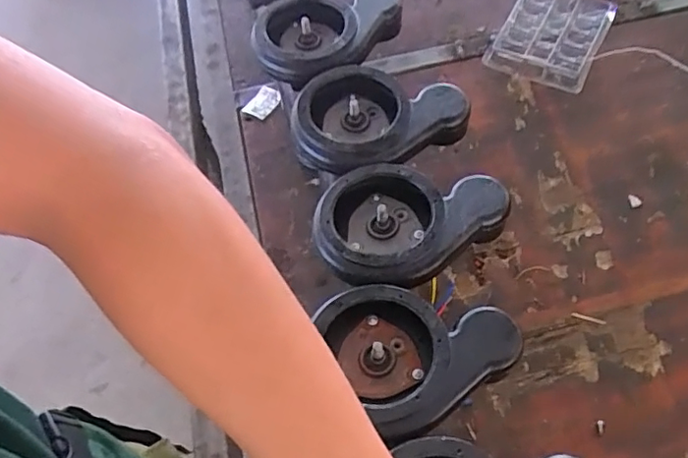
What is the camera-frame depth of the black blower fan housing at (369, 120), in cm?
55.6
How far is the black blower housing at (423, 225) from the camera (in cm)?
49.6
